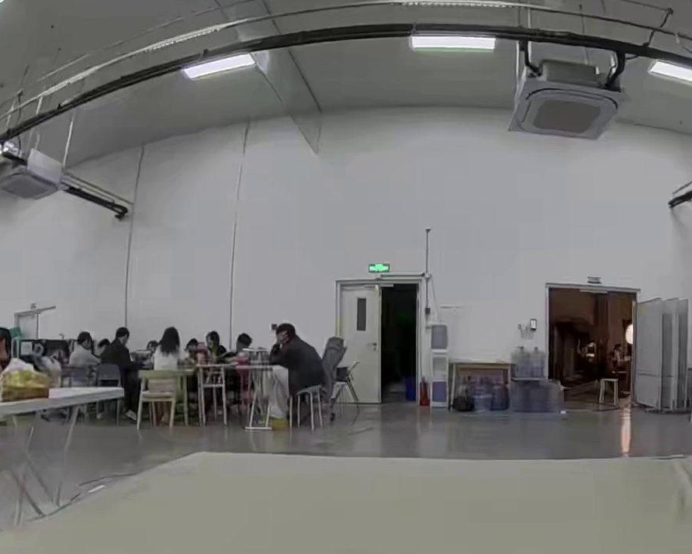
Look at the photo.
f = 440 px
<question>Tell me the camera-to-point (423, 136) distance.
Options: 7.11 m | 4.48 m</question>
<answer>7.11 m</answer>
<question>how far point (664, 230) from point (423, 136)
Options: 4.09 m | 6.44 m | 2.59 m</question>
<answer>4.09 m</answer>
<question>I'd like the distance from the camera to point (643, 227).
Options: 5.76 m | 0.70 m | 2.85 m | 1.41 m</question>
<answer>5.76 m</answer>
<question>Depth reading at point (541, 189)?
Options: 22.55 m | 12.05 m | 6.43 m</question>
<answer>6.43 m</answer>
